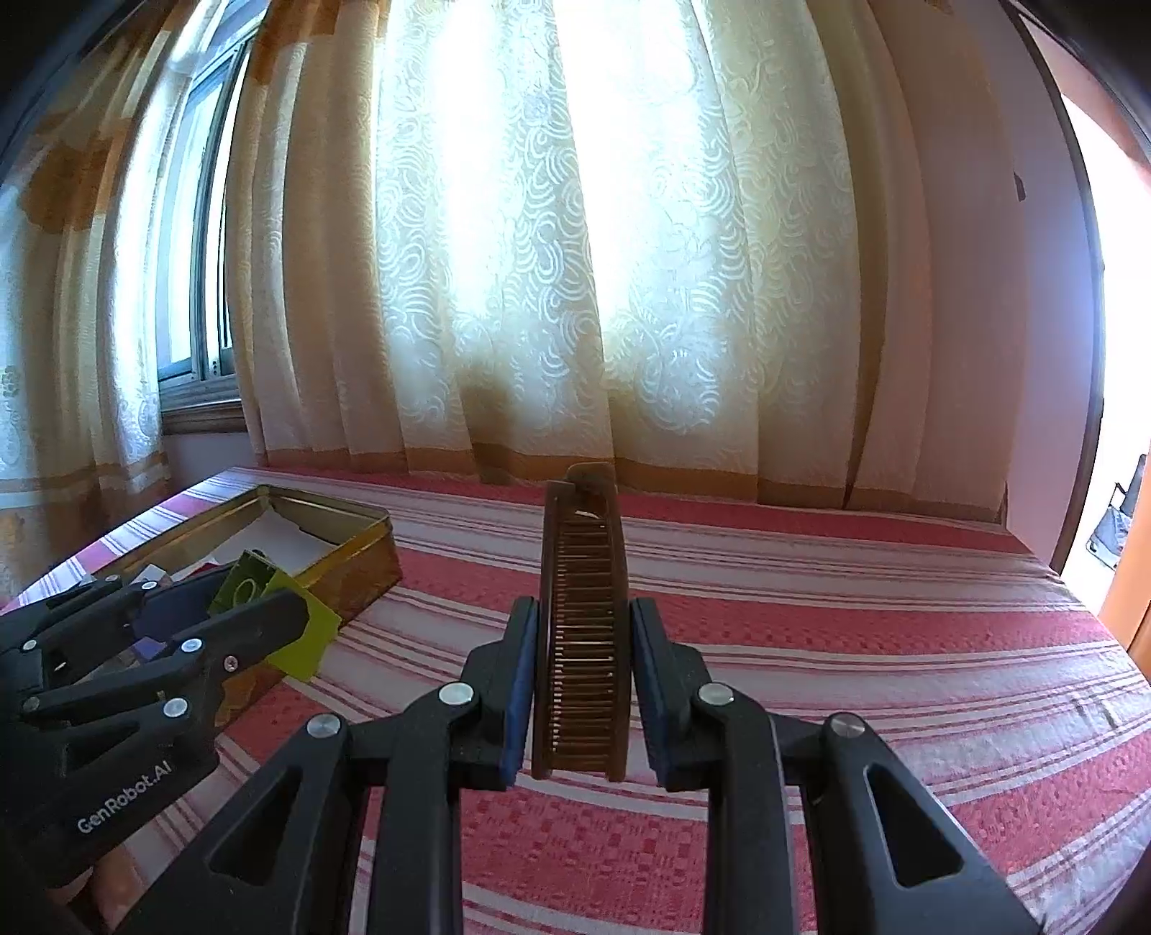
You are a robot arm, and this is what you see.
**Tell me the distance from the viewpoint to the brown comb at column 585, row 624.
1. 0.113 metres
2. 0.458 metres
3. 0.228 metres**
1

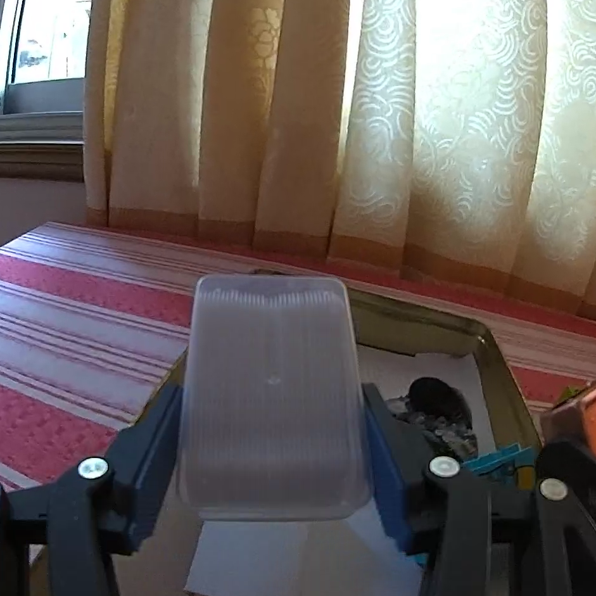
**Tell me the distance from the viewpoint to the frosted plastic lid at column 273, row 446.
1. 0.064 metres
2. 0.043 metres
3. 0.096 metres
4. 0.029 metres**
3

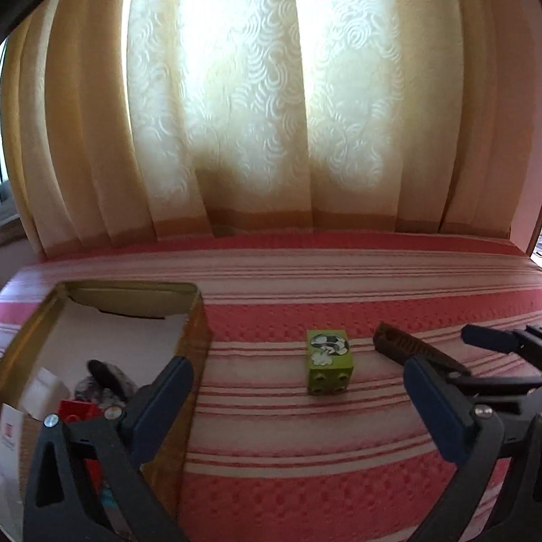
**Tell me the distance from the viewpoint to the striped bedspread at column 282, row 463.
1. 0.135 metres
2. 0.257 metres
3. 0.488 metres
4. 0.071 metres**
1

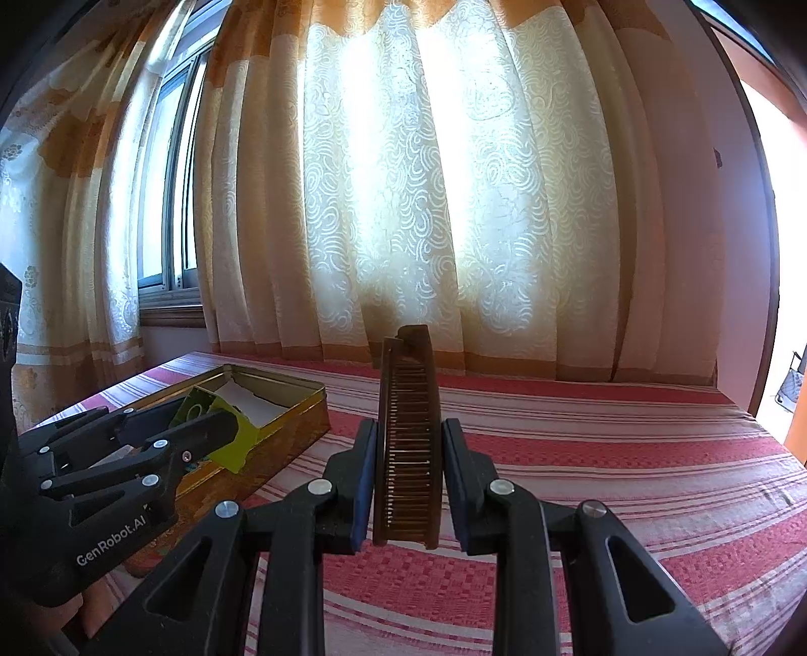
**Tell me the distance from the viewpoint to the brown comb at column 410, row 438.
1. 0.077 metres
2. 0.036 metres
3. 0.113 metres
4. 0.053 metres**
3

